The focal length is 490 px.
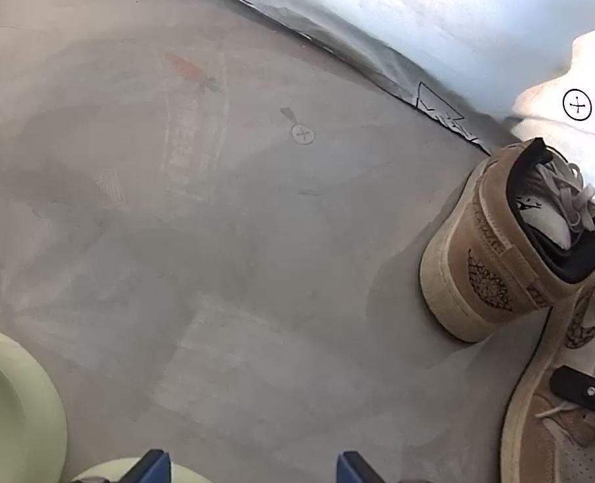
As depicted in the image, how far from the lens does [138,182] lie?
266 millimetres

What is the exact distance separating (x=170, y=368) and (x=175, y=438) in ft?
0.109

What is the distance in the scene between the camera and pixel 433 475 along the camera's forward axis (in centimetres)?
24.5

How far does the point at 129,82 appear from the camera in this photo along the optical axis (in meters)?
0.303

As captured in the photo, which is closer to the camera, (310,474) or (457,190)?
(310,474)

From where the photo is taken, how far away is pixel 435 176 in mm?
371

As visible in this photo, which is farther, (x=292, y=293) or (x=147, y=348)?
(x=292, y=293)

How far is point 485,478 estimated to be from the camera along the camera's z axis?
256 millimetres

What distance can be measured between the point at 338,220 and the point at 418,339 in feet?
0.286

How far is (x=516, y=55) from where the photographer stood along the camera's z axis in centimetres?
36.2

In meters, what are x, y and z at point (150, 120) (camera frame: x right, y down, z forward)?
(-0.089, -0.078, 0.293)

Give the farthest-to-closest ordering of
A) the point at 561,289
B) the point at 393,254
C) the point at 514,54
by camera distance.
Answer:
1. the point at 514,54
2. the point at 393,254
3. the point at 561,289

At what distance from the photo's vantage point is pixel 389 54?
0.405 meters

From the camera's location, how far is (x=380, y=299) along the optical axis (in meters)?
0.289

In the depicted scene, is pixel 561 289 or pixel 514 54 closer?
pixel 561 289

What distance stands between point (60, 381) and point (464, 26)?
0.381 m

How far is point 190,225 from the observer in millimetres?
264

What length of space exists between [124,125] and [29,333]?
141 millimetres

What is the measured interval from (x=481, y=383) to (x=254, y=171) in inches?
7.67

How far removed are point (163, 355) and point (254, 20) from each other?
29.8cm

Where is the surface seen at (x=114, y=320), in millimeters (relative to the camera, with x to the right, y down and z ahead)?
(-87, 36, 221)

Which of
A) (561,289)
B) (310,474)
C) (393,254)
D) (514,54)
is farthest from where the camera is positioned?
(514,54)

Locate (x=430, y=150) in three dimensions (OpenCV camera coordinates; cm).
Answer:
(10.7, -7.6, 38.6)
